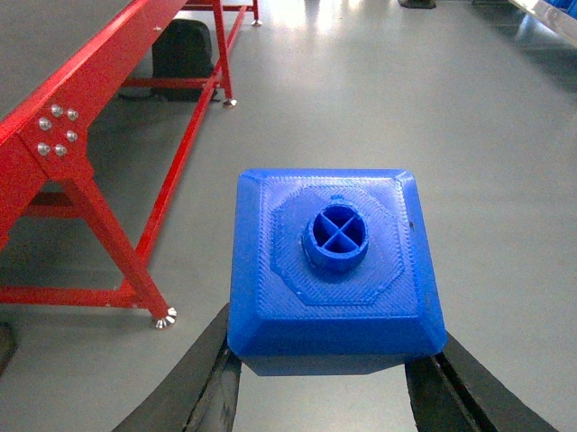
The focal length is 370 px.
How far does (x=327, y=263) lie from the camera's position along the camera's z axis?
0.071m

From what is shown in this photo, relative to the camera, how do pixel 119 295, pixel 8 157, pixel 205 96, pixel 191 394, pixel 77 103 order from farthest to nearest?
pixel 205 96
pixel 119 295
pixel 77 103
pixel 8 157
pixel 191 394

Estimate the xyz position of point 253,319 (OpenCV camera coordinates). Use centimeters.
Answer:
(-0.8, 1.8, 7.0)

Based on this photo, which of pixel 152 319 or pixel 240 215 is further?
pixel 152 319

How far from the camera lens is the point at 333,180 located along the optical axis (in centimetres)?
8.3

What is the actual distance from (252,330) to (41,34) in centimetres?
94.9

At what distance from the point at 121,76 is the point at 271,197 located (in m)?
0.911

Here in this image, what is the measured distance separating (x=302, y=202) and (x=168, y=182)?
1440mm

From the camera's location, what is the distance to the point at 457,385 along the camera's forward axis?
0.069 meters

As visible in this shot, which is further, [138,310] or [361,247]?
[138,310]

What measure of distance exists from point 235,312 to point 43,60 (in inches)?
31.45

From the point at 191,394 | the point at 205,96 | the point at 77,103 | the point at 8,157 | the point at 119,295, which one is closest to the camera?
the point at 191,394

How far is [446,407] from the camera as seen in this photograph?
0.230 ft

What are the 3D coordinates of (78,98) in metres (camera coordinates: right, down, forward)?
(-0.400, -0.234, 0.662)

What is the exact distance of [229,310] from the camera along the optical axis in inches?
2.99

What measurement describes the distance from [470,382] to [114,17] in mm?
1025

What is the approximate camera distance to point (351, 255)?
0.229 ft

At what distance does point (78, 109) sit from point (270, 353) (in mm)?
747

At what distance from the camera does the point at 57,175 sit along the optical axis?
60.4cm

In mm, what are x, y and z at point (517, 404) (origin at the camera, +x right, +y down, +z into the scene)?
(40, 33, 66)

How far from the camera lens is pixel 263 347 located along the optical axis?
0.073 metres

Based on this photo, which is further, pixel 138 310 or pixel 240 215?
pixel 138 310

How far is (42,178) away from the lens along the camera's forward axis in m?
0.575
